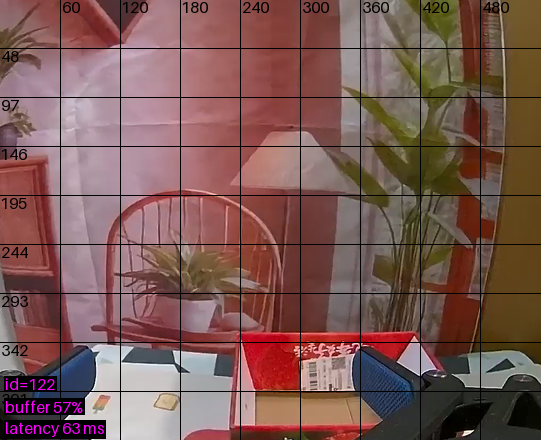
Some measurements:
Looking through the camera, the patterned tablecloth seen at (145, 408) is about 59.3 cm away.
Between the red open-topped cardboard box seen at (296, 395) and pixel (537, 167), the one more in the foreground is the red open-topped cardboard box seen at (296, 395).
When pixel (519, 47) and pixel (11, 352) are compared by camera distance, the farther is pixel (11, 352).
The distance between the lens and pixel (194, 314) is 90.3 cm.
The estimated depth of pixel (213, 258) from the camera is 87.3 cm.
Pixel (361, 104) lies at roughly 78.9 cm from the camera.
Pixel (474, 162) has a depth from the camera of 80.3 cm.
